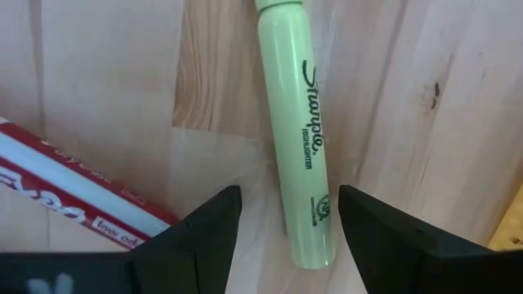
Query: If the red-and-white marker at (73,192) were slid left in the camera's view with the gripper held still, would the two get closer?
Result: No.
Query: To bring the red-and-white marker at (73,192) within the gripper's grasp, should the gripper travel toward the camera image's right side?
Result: No.
